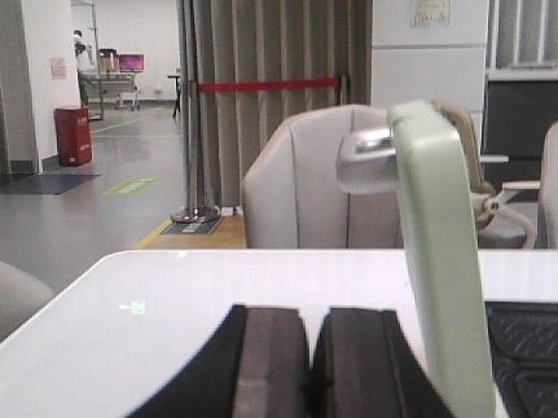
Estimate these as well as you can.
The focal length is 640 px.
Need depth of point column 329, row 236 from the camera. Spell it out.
One hundred fifty-three centimetres
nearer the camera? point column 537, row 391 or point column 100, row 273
Point column 537, row 391
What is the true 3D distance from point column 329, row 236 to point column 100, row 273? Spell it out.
Seventy-five centimetres
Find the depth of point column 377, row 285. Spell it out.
Eighty-one centimetres
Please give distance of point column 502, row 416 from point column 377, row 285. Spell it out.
Forty-one centimetres
